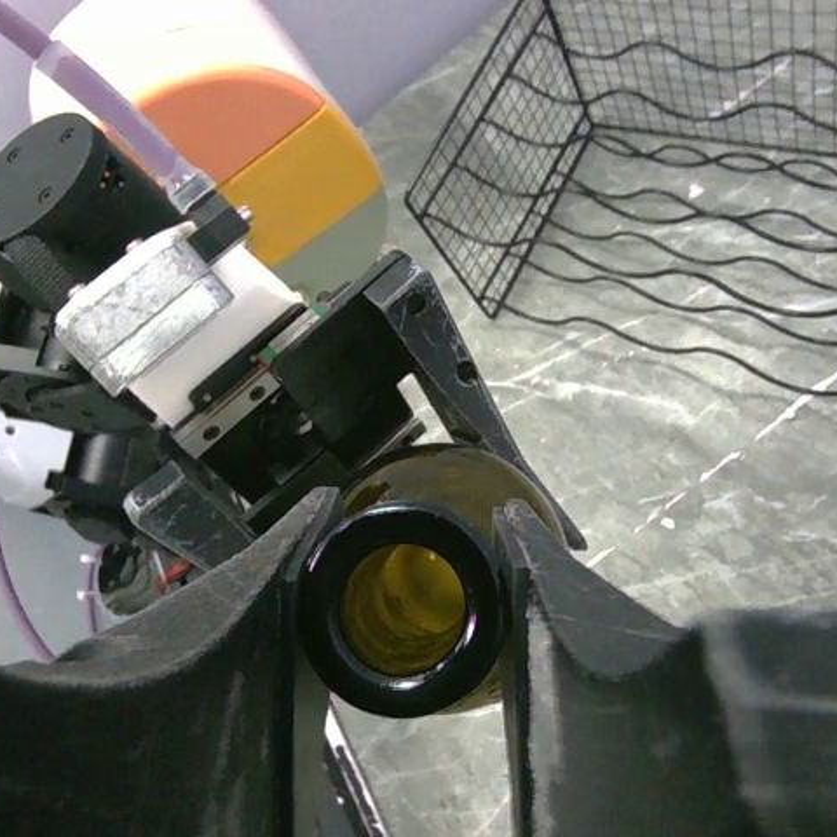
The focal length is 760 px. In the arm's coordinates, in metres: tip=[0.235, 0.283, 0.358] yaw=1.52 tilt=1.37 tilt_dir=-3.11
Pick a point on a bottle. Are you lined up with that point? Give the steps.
Bottle: at (403, 592)
Where the gripper would land if it went straight down: (674, 709)
Gap right in the picture ≈ 0.007 m, after correcting for the viewing angle (in raw pixels, the point is left of the landing spot)
Gap up in the picture ≈ -0.023 m, after correcting for the viewing angle (in raw pixels, the point is above the landing spot)
Picture right, in the arm's axes = (cos(yaw), sin(yaw)) = (cos(1.52), sin(1.52)) = (0.051, 0.999)
Picture up, in the arm's axes = (-sin(yaw), cos(yaw)) = (-0.999, 0.051)
Move = gap right * picture right + gap up * picture up = 0.007 * (0.051, 0.999) + (-0.023) * (-0.999, 0.051) = (0.023, 0.006) m
Goal = tip + move = (0.235, 0.283) + (0.023, 0.006) = (0.258, 0.289) m
Distance to move = sqrt(0.023^2 + 0.006^2) = 0.024 m
Lined up (within 0.02 m)? 0.024 >= 0.02, so no
